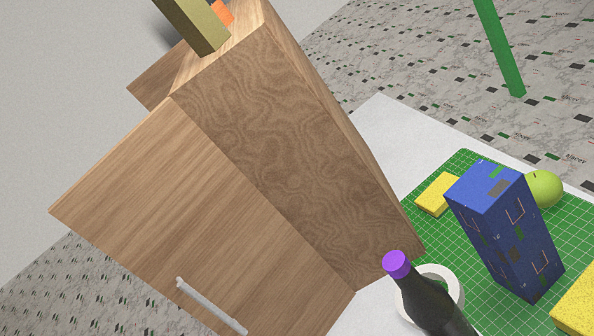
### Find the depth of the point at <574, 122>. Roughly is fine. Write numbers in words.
One thousand seven hundred twenty-six millimetres.

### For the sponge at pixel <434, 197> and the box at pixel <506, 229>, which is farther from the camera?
The sponge.

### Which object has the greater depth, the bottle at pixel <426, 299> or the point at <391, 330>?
The point at <391, 330>.

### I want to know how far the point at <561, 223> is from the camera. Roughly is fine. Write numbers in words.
Six hundred forty millimetres.

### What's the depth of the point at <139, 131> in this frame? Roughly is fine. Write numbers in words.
Five hundred nineteen millimetres.

